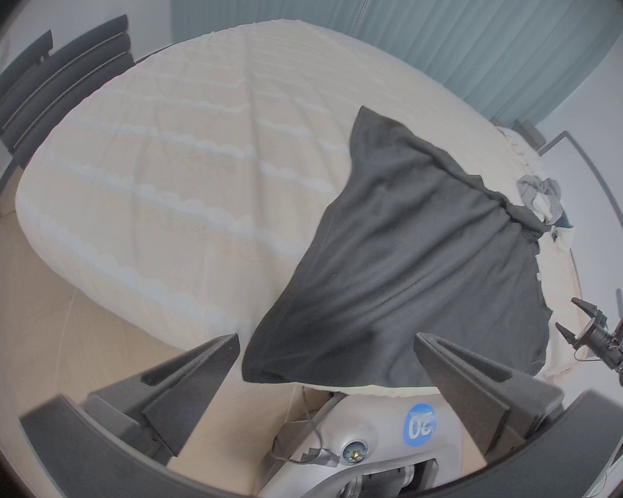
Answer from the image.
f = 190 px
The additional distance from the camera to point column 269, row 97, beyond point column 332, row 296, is 4 inches.
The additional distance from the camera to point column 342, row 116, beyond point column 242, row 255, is 4 inches.
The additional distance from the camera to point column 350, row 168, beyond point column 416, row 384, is 3 inches.
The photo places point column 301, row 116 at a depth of 9 inches.
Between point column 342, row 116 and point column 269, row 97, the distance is 5 inches.
